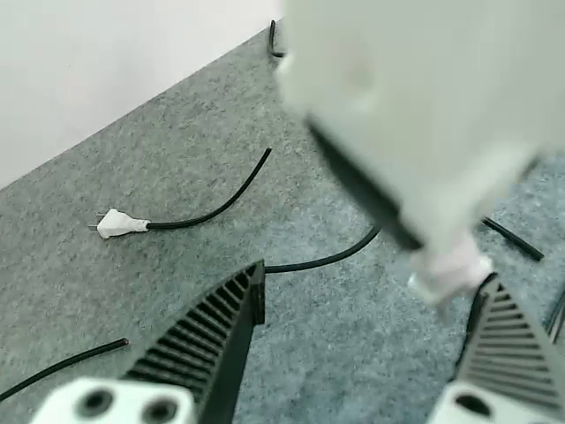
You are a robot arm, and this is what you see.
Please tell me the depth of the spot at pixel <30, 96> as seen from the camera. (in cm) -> approx. 38.0 cm
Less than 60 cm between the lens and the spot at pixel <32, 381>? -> yep
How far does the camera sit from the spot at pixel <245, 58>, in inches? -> approx. 15.6 in
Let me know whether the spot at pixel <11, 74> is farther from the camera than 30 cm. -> yep
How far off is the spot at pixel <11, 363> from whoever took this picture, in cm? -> approx. 28.8 cm
